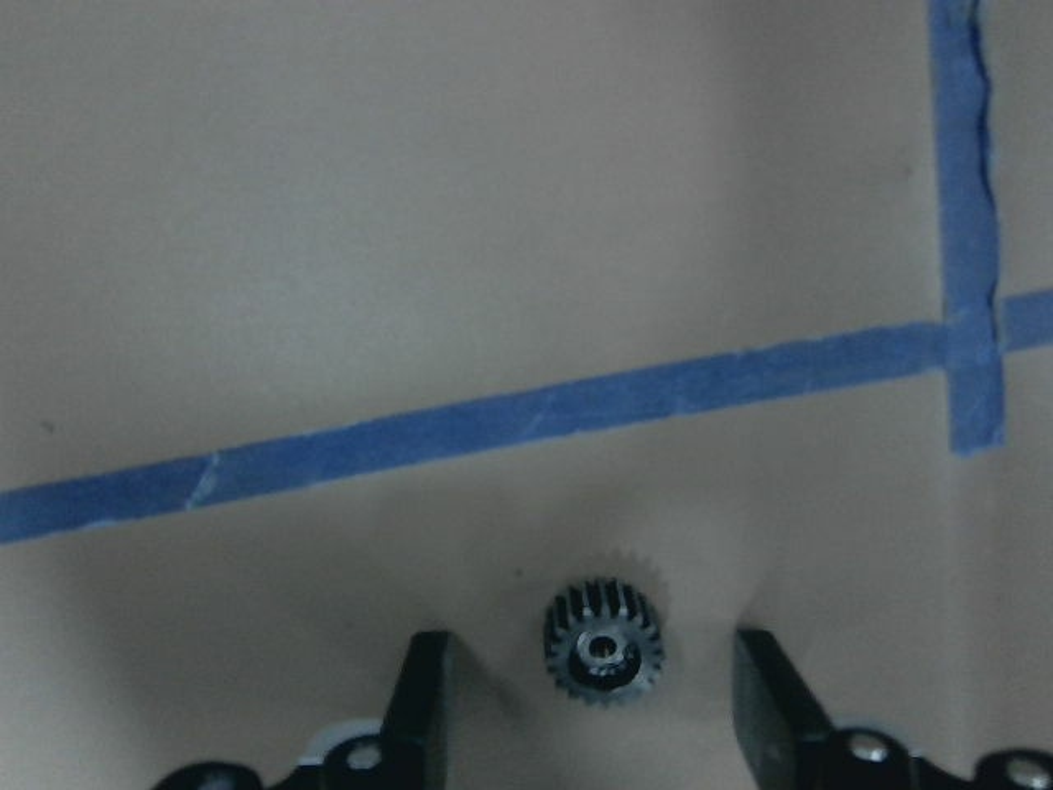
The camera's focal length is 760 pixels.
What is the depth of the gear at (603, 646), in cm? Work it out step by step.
Actual size ≈ 2.3 cm
Edge pixels: (590, 582), (614, 701)
Apparent size = √((614 - 590)² + (701 - 582)²) = 121 px
Depth = focal length × actual size / apparent size = 760 × 2.3 / 121 = 14.4 cm
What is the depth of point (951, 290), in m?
0.132
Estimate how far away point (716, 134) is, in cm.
12.5
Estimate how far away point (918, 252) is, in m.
0.130
